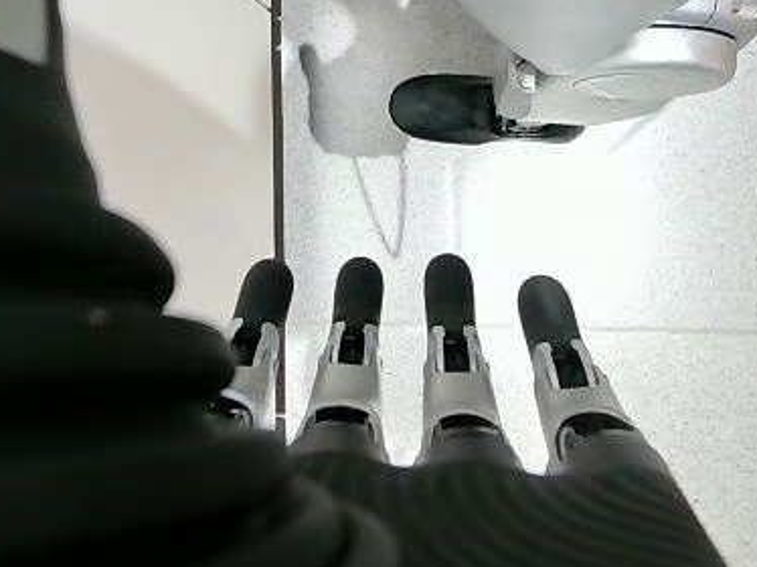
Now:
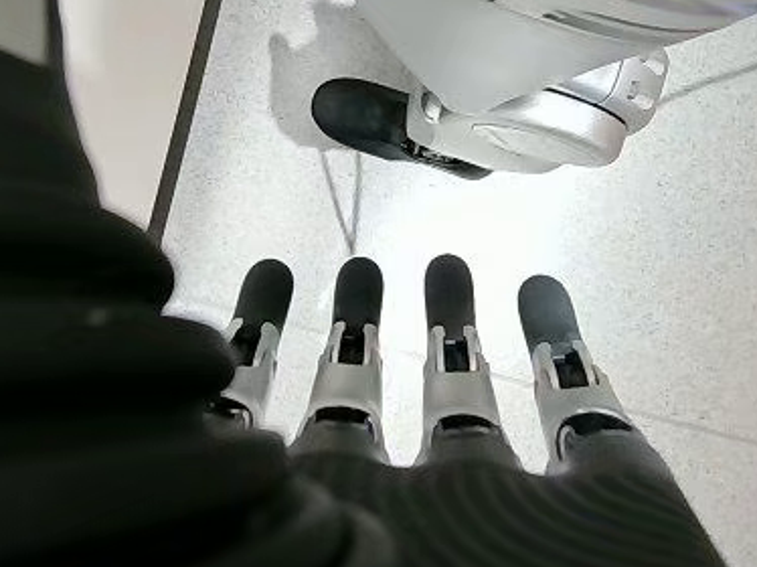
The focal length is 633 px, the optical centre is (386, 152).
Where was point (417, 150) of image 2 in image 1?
[505, 127]
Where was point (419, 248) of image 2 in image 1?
[529, 221]
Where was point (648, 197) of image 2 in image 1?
[752, 114]
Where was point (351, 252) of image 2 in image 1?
[463, 241]
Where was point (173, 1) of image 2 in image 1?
[245, 48]
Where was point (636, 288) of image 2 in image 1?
out of view
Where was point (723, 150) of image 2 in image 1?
out of view
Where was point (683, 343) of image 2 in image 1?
out of view
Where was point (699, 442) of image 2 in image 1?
out of view
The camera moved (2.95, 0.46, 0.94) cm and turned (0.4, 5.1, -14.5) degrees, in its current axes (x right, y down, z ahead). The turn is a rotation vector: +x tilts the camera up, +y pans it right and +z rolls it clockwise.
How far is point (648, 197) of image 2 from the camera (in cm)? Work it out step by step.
Match in image 1: (752, 114)
Lens distortion: too large to triangulate
Depth by eye ≈ 61.5 cm
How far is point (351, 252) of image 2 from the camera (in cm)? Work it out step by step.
Match in image 1: (463, 241)
Lens distortion: small
Without the rotation = (463, 241) rotated by (-0.4, -5.1, 14.5) degrees = (382, 254)
Parallax in x = 382 - 351 = 31 px
Pixels from centre = 382 - 386 = -4 px
Depth = (focal length · move right - pixels from centre · move ahead) / parallax = (633 · 2.95 - (-4) · 0.94) / 31 = (1867.35 - (-3.76)) / 31 = 1871.11 / 31 = 60.4 cm
